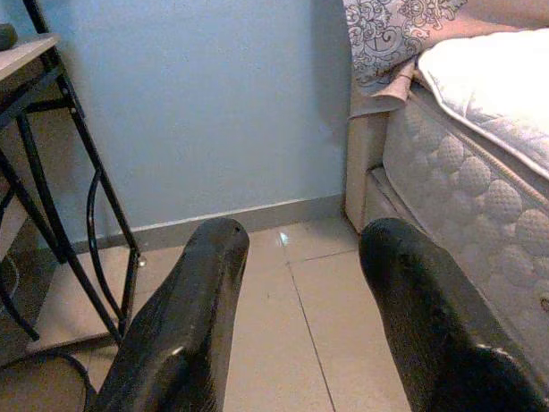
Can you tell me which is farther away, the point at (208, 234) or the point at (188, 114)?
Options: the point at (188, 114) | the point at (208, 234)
the point at (188, 114)
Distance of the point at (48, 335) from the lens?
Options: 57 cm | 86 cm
86 cm
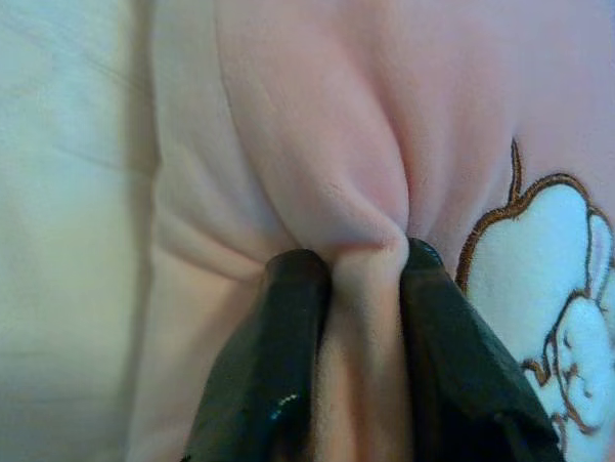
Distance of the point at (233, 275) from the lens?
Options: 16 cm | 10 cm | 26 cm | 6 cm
10 cm
